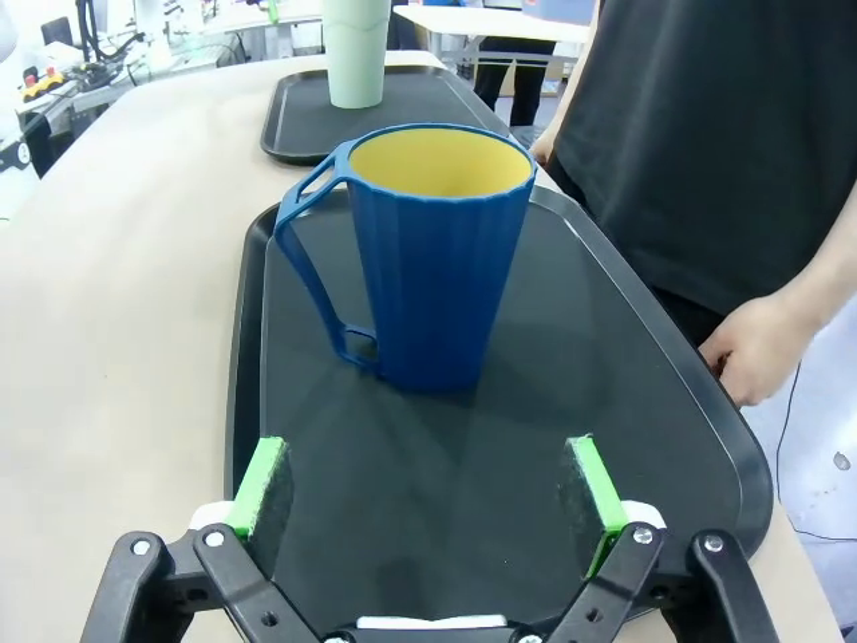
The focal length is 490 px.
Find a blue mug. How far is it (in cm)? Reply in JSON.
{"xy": [437, 255], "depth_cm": 18.3}
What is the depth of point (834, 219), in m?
0.294
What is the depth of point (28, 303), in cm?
30.0
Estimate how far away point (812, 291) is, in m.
0.304
